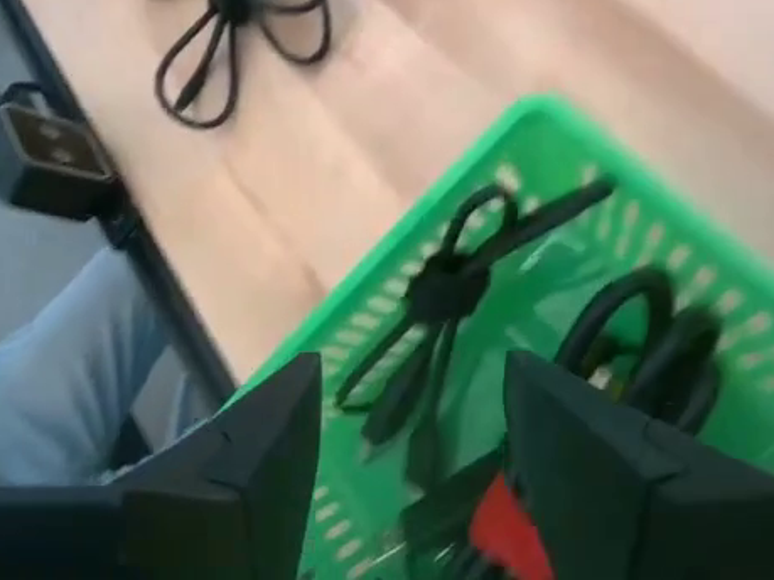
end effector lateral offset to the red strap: 2.6 centimetres to the right.
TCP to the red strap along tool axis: 1.1 centimetres.
